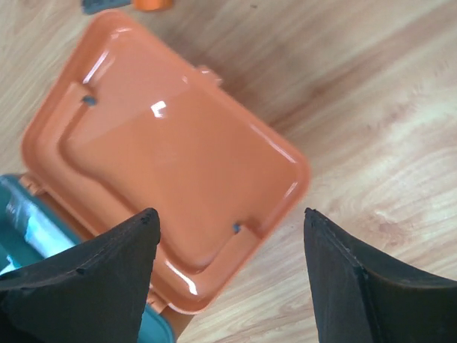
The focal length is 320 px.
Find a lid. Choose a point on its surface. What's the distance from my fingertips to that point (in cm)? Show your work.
Where the fingertips would meet: pixel (227, 216), depth ≈ 14.9 cm
Lid: pixel (143, 140), depth ≈ 27.4 cm
Forward = object depth - fingertip depth = 27.4 - 14.9 = 12.5 cm
Right of the fingertips ≈ -7.7 cm
Down from the fingertips ≈ -5.0 cm
Total distance = √(forward² + right² + down²) = √(12.5² + (-7.7)² + (-5.0)²) = 15.5 cm
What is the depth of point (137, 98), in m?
0.270
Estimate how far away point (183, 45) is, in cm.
33.0
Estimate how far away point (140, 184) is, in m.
0.279
